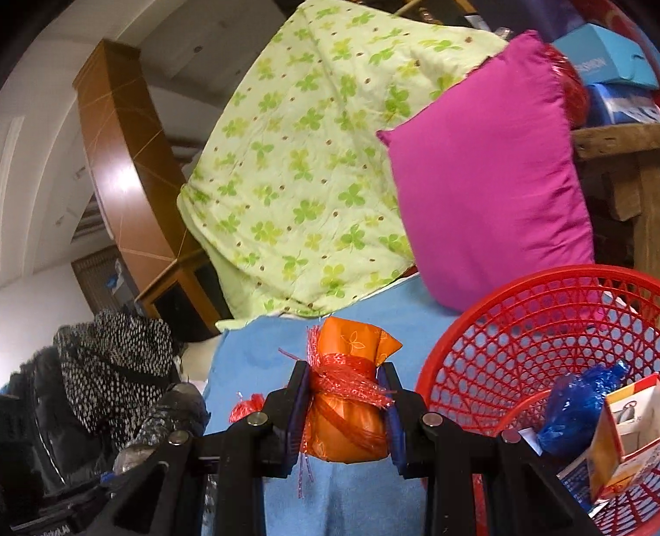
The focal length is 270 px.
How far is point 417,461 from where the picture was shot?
59mm

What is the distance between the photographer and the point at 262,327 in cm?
80.0

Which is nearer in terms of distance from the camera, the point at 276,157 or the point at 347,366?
the point at 347,366

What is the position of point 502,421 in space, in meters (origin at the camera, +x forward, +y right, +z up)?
(0.200, 0.179, -0.155)

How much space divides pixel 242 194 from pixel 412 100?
32.30 inches

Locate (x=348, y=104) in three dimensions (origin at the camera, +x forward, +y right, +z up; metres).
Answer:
(0.759, 0.053, 0.542)

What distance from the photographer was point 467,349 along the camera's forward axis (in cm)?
20.3

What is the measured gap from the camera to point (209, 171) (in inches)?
45.69

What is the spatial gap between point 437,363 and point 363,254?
2.556 feet

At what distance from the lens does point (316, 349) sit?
119mm

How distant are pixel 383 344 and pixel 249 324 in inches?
30.28

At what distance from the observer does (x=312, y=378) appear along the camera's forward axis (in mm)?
106

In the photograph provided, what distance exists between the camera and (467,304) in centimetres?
38.5

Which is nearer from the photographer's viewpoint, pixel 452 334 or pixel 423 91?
pixel 452 334

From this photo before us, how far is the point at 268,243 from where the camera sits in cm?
110.5

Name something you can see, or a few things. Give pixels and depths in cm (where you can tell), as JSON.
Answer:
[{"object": "small carton", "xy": [628, 439]}, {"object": "orange packet", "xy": [350, 408], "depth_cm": 9.3}, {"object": "red mesh basket", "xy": [554, 313]}, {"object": "blue wrapper", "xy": [576, 413]}]

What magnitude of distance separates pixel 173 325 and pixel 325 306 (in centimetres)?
84.7

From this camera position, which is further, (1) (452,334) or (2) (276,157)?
(2) (276,157)
